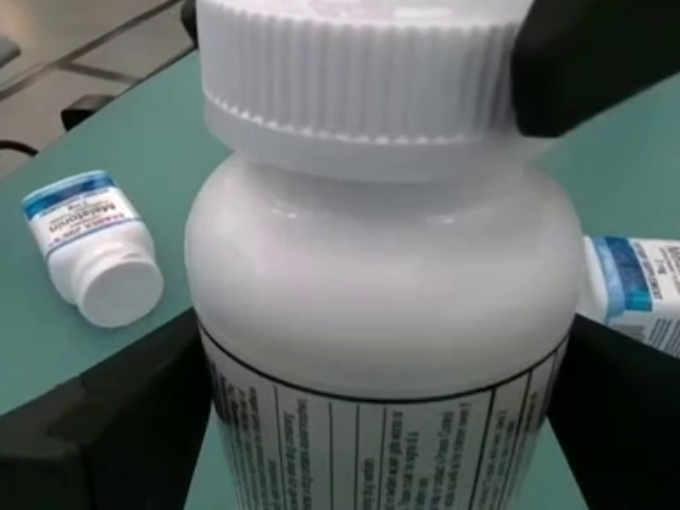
Prompt: How long is a straight line from the fingertips to the white-lidded bottle @ (90, 232), in m? Use a full sentence.
Response: Measured at the fingertips, my distance to the white-lidded bottle @ (90, 232) is 0.200 meters.

Prompt: fingertips to the white bottle @ (386, 242) under 0.03 meters? Reply YES or NO.
Response: NO

